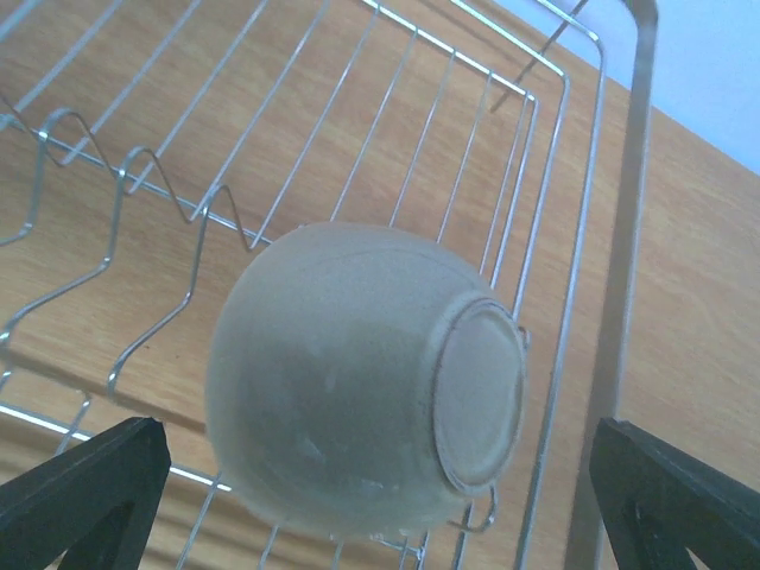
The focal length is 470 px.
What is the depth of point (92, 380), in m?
0.21
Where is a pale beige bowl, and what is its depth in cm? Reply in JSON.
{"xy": [365, 388], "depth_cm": 12.2}
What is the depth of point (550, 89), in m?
0.38
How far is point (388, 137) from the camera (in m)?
0.31
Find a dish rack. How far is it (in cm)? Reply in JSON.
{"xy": [500, 89], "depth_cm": 36.3}
